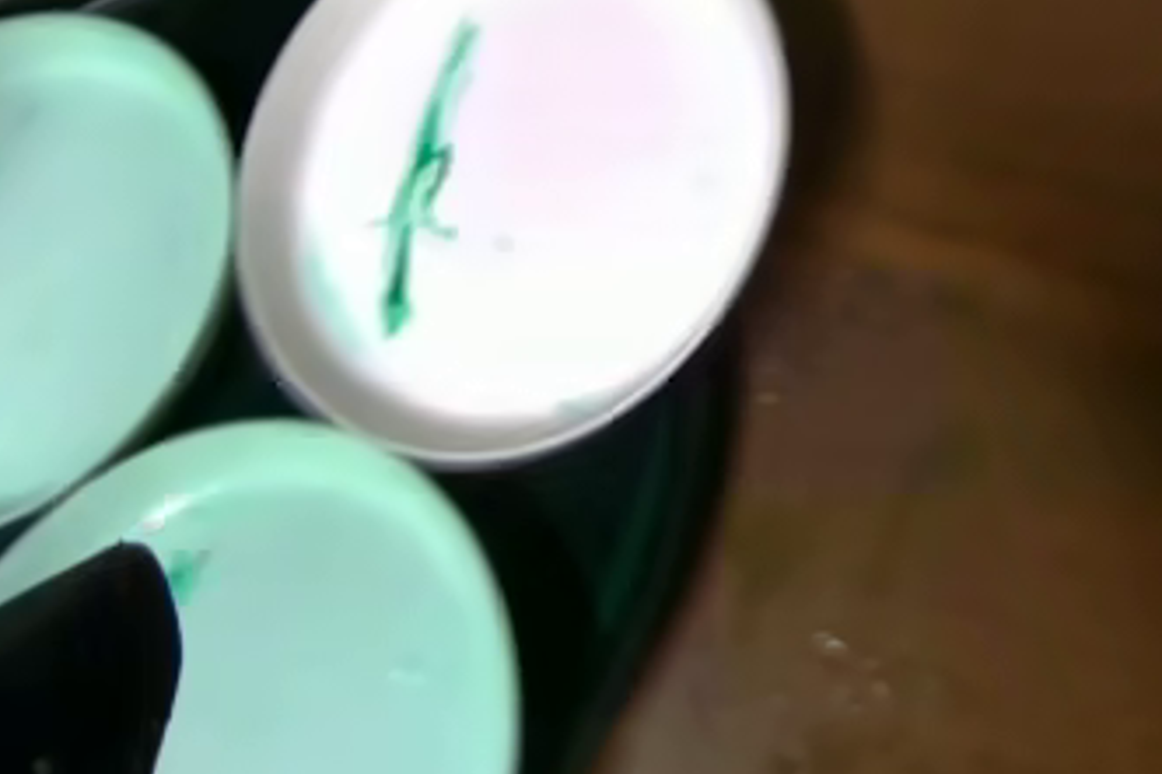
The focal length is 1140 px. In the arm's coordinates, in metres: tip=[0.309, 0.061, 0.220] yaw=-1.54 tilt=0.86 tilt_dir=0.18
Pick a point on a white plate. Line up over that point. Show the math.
White plate: pixel (519, 145)
Going straight down, the gripper lands at: (862, 700)
Error right in the image: about -0.098 m
Error up in the image: about 0.160 m
Image right, in the arm's axes = (cos(yaw), sin(yaw)) = (cos(-1.54), sin(-1.54)) = (0.031, -1.000)
Image up, in the arm's axes = (-sin(yaw), cos(yaw)) = (1.000, 0.031)
Move = error right * image right + error up * image up = -0.098 * (0.031, -1.000) + 0.160 * (1.000, 0.031) = (0.157, 0.103) m
Goal = tip + move = (0.309, 0.061) + (0.157, 0.103) = (0.466, 0.164) m
Length of the move = sqrt(0.157^2 + 0.103^2) = 0.188 m
Lined up already (within 0.02 m)? 0.188 >= 0.02, so no
